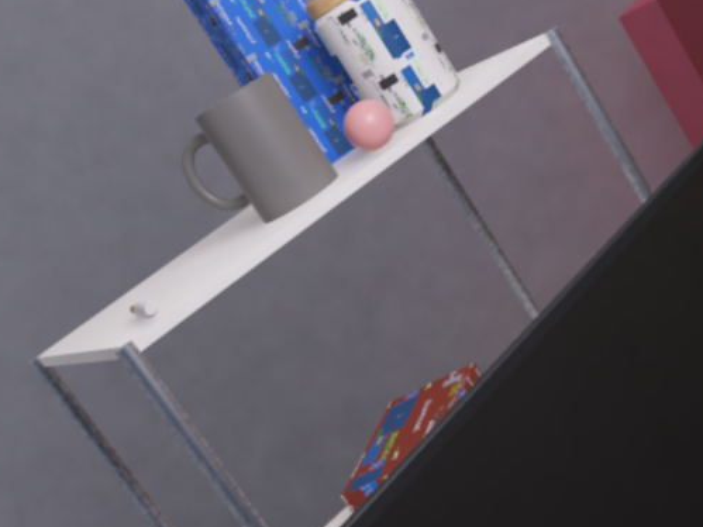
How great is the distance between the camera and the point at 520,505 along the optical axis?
650mm

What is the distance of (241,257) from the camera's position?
0.818 m

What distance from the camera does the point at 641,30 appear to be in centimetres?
248.8

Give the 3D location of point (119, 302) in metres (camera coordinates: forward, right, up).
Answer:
(1.010, -0.198, -0.033)

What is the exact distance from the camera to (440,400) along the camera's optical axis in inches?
41.20

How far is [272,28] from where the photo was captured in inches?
38.96

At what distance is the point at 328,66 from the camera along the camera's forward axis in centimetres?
100.4

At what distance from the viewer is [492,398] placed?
0.653m

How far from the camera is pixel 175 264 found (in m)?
1.020

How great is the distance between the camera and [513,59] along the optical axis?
93.1 centimetres
